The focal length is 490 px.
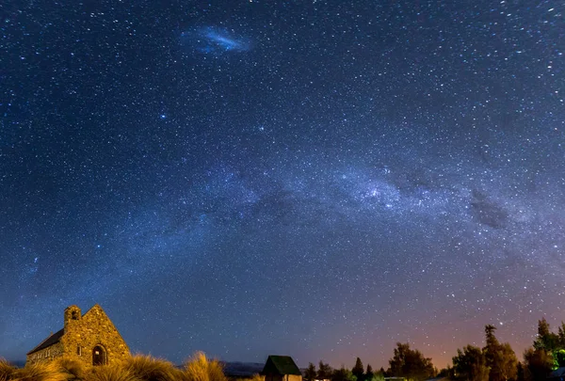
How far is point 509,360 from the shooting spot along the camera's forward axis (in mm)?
63719

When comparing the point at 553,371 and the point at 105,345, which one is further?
the point at 553,371

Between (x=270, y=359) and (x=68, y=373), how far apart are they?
47970 millimetres

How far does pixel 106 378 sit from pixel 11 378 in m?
1.97

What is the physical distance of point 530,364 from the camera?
67125 mm

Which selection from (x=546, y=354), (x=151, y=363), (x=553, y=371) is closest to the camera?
(x=151, y=363)

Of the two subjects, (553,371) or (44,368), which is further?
(553,371)

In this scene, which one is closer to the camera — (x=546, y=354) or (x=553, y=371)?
(x=553, y=371)

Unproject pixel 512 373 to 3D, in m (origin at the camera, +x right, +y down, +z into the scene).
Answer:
(29.30, 23.25, 62.84)

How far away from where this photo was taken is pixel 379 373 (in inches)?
2901

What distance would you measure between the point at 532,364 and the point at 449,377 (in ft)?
36.7

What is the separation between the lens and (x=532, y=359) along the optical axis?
68125mm

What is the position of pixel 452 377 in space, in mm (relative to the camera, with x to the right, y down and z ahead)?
(22890, 25236, 66500)

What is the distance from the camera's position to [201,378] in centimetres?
1152

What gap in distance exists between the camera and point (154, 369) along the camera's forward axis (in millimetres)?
12891

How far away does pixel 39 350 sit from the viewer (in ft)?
124

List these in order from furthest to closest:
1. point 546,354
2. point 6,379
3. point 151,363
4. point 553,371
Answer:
point 546,354 > point 553,371 > point 151,363 > point 6,379

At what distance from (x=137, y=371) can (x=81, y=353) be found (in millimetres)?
23210

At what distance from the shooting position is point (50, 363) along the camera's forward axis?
13.2m

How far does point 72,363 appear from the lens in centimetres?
1534

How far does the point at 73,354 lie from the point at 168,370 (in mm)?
23027

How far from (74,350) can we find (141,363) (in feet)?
74.2

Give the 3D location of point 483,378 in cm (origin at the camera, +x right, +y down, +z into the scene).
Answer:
(2473, 2317, 6075)
